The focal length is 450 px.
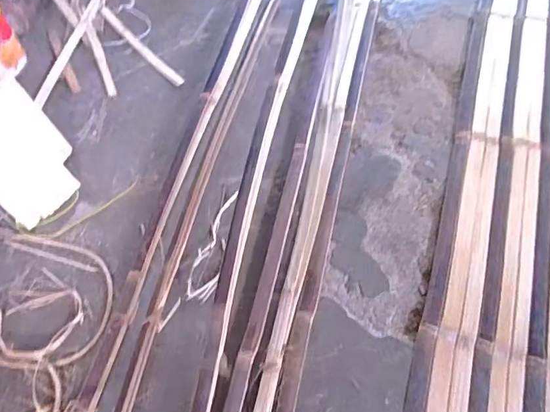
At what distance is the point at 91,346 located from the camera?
0.66 metres

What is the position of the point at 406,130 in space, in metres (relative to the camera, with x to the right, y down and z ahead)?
(0.258, -0.147, 0.904)

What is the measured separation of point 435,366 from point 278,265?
0.28m

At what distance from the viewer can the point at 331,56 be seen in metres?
1.00

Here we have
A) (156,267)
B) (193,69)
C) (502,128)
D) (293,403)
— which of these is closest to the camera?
(293,403)

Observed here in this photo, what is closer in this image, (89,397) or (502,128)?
(89,397)

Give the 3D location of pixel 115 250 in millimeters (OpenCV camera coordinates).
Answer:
(-273, 78, 749)

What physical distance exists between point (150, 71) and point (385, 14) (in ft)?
1.89

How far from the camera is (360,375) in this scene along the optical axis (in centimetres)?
62.8

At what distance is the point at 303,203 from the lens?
2.598 feet

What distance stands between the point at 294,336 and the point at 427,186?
380mm

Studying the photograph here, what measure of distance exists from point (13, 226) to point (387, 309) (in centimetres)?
64.0

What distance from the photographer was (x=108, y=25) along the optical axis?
43.44 inches

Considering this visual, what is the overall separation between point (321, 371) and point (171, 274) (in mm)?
260

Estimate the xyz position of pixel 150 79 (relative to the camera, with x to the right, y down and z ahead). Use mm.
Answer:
(-280, -280, 1009)

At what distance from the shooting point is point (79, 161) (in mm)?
865

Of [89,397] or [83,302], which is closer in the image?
[89,397]

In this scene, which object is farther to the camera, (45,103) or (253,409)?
(45,103)

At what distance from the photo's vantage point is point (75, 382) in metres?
0.62

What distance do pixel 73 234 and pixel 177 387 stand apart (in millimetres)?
325

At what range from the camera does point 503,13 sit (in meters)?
1.11

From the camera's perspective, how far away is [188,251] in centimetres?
72.7

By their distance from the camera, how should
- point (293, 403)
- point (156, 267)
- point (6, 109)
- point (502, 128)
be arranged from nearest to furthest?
point (293, 403)
point (156, 267)
point (6, 109)
point (502, 128)
